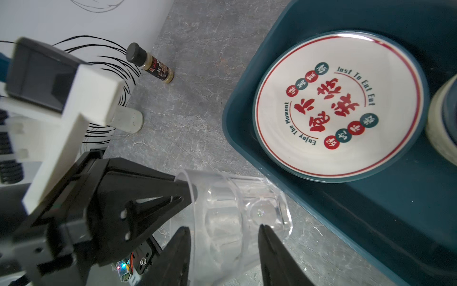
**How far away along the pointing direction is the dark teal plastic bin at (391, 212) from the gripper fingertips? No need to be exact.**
Roughly 0.08 m.

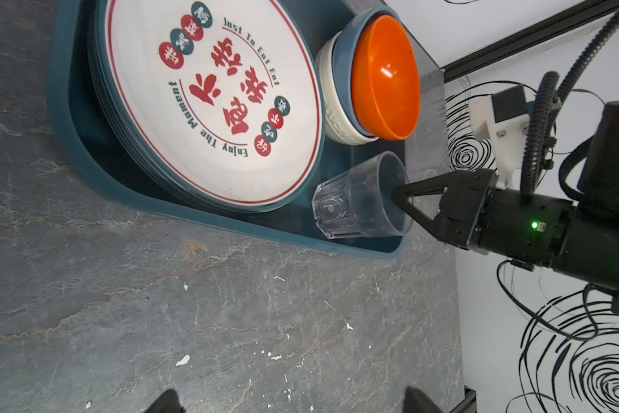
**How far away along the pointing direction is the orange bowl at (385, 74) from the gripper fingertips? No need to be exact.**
Roughly 0.31 m.

